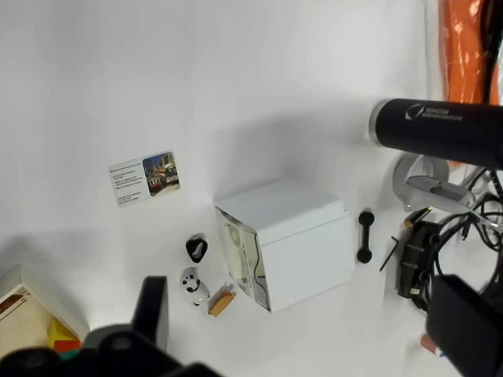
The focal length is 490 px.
(1) open gripper how much for the card seen at (143, 178)? A rough figure will do.
Solution: The physical width of the card seen at (143, 178) comes out to 5 cm.
(2) Along its longest axis, how long is the card seen at (143, 178)? A rough figure will do.
Solution: End to end, the card seen at (143, 178) spans about 8 cm.
(3) Let me check the distance from the card seen at (143, 178) to the box seen at (286, 224). A rough figure will do.
Solution: Between the card seen at (143, 178) and the box seen at (286, 224), the distance is 19 cm.
(4) Camera distance of the box seen at (286, 224)? A rough figure will do.
Solution: The camera is separated from the box seen at (286, 224) by 55 cm.
